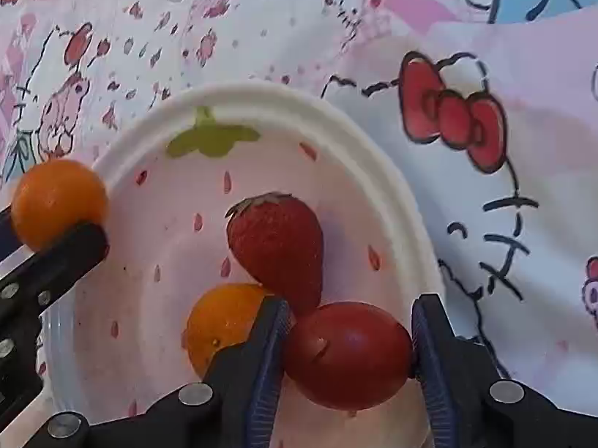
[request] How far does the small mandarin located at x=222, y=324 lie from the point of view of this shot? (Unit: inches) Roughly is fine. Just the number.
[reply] 6
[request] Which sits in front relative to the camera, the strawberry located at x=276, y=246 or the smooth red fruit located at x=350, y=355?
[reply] smooth red fruit
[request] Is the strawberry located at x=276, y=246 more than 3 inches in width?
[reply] no
